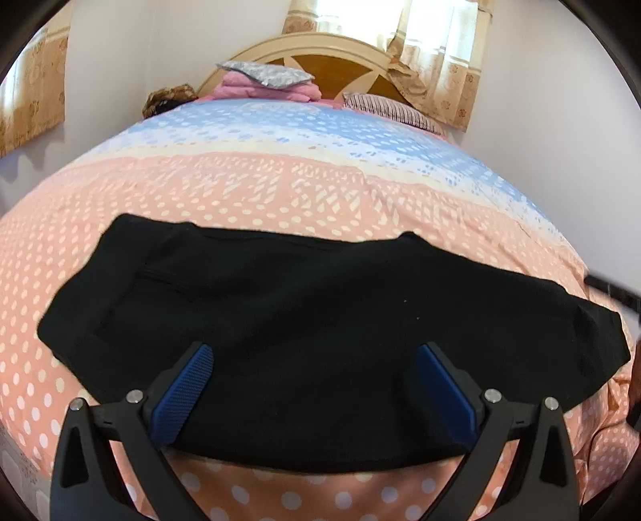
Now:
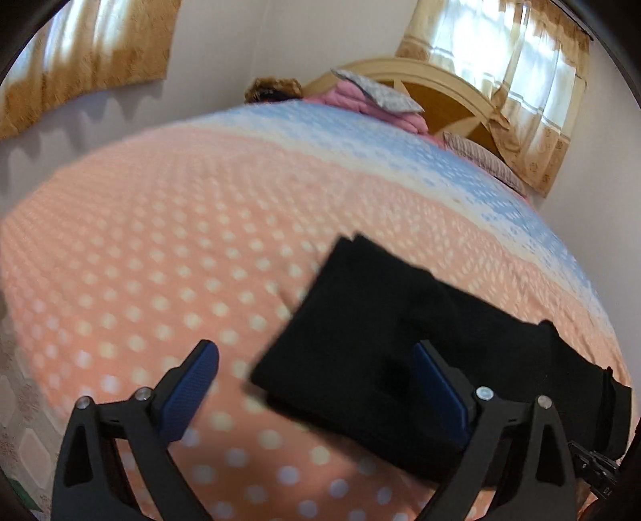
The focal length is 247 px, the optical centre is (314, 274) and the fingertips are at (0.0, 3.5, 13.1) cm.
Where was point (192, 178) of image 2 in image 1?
[51, 214]
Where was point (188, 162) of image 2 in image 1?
[55, 201]
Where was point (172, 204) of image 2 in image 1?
[36, 240]
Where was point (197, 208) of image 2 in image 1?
[49, 237]
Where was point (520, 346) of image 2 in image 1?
[324, 271]
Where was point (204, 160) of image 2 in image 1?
[66, 194]
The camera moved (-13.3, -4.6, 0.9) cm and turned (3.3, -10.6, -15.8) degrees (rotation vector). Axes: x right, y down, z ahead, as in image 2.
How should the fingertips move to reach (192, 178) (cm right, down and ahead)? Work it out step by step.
Match in image 1: (51, 214)
Lens distortion: too large to triangulate
Estimated depth ≈ 21.6 cm
Right of the camera ≈ -12.5 cm
Down from the camera ≈ -9.8 cm
Offset = (right, down, depth) - fingertips = (-12.5, -9.8, 21.6) - (0.0, 3.5, 13.1) = (-12.5, -13.3, 8.5) cm
Would the fingertips close on that exact spot? no
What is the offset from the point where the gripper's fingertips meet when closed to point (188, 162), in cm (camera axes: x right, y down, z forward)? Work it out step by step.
Match in image 1: (55, 201)
Lens distortion: too large to triangulate
Estimated depth ≈ 24.2 cm
Right of the camera ≈ -14.9 cm
Down from the camera ≈ -13.2 cm
Offset = (right, down, depth) - fingertips = (-14.9, -13.2, 24.2) - (0.0, 3.5, 13.1) = (-14.9, -16.7, 11.1) cm
Would the fingertips close on that exact spot? no
